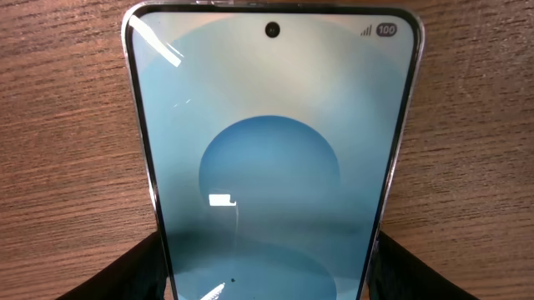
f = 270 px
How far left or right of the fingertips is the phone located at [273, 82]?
0.002 m right
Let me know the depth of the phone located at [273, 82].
0.066 m
